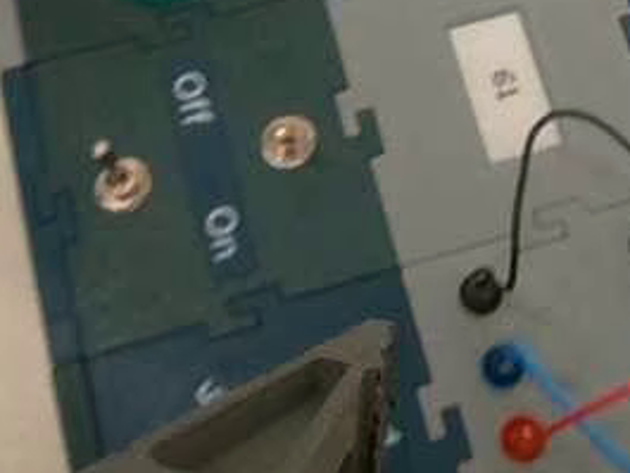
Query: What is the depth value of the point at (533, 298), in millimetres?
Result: 313 millimetres, roughly.
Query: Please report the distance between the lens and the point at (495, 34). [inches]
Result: Somewhere near 13.2 inches.
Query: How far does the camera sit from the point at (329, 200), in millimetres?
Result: 329 millimetres from the camera.
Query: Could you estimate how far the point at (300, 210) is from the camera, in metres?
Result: Its depth is about 0.330 metres.
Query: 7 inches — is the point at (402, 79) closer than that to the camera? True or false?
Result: False.
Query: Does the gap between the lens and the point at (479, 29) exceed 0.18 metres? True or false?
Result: True.
